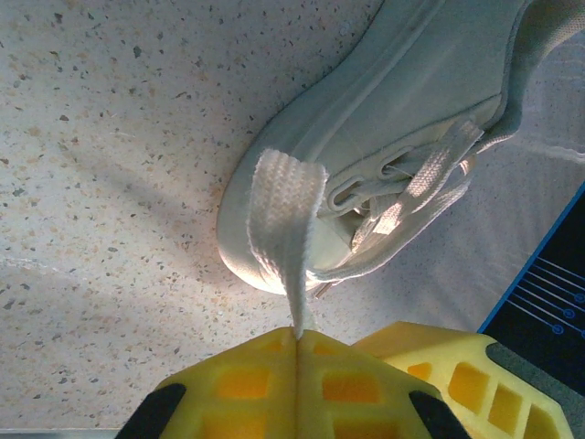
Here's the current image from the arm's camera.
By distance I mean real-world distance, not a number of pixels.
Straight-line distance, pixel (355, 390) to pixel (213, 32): 6.2 inches.
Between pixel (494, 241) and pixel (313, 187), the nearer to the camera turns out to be pixel (313, 187).
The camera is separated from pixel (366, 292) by 13.7 inches.
